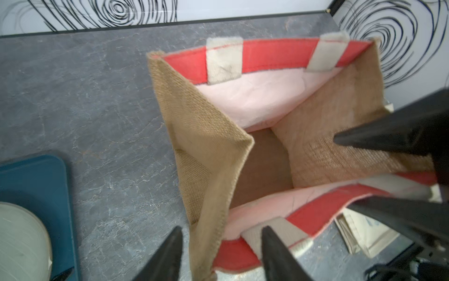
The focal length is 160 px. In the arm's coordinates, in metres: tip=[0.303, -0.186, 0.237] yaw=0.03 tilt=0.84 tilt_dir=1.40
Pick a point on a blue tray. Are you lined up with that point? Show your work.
Blue tray: at (61, 185)
Going straight down, the gripper lands at: (197, 211)
Gap right in the picture ≈ -0.239 m
Gap up in the picture ≈ 0.042 m
Picture right, in the arm's axes = (cos(yaw), sin(yaw)) = (cos(0.03), sin(0.03)) = (1.000, 0.030)
Picture up, in the arm's axes = (-sin(yaw), cos(yaw)) = (-0.030, 1.000)
Move = gap right × picture right + gap up × picture up = -0.239 × (1.000, 0.030) + 0.042 × (-0.030, 1.000) = (-0.240, 0.035) m
Goal = tip + move = (0.303, -0.186) + (-0.240, 0.035) = (0.063, -0.151) m
Distance to move = √((-0.240)² + 0.035²) = 0.243 m
Lined up (within 0.02 m)? 0.243 ≥ 0.02, so no
